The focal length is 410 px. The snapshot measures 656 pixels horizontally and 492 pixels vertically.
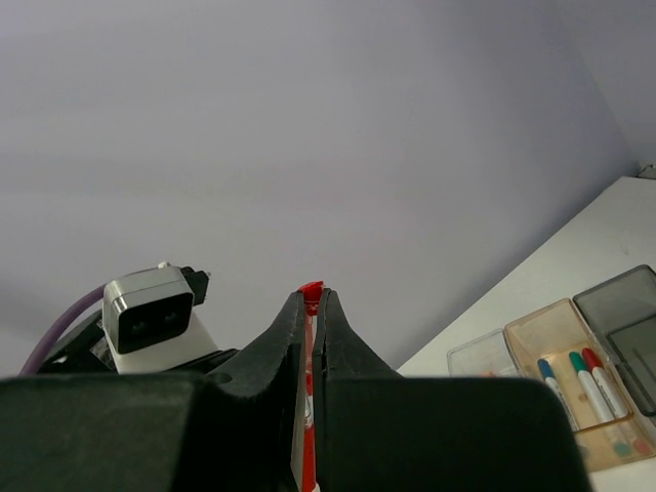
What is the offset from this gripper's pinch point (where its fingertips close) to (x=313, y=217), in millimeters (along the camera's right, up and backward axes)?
(-20, 66, -466)

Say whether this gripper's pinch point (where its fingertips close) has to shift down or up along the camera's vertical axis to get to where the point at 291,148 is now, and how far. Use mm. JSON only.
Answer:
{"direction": "up", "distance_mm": 164}

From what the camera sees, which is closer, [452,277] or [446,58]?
[446,58]

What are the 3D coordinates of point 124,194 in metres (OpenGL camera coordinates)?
(-0.286, 0.076, -0.561)

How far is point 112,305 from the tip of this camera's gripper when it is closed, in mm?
122

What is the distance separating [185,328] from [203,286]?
0.028 metres

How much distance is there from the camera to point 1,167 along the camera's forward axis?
1.730 feet

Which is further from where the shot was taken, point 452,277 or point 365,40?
point 452,277

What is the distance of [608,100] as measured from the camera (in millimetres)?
622

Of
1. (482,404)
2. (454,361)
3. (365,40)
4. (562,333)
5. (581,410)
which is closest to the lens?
(482,404)

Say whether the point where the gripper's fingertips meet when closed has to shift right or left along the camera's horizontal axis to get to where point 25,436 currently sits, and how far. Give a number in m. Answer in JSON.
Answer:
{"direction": "left", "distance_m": 0.019}

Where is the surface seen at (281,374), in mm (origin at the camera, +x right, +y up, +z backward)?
(-9, -24, -76)

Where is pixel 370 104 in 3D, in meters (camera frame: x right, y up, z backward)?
(0.058, 0.209, -0.582)

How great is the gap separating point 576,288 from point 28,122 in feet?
2.482

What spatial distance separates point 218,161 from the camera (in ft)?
1.871

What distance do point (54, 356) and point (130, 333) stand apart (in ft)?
0.254

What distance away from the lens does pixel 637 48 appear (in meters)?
0.519

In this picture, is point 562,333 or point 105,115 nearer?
point 562,333

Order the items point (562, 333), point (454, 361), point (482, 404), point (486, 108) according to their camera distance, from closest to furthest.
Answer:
1. point (482, 404)
2. point (562, 333)
3. point (454, 361)
4. point (486, 108)

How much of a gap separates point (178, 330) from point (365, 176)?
0.426 metres

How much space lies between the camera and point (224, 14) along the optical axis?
0.518 meters

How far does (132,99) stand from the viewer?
1.736 feet

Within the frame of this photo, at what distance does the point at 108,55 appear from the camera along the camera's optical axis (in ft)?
1.674

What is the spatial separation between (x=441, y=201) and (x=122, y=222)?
47.6 centimetres

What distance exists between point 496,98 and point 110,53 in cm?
54.0

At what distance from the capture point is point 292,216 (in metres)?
0.610

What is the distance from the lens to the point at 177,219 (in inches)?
22.93
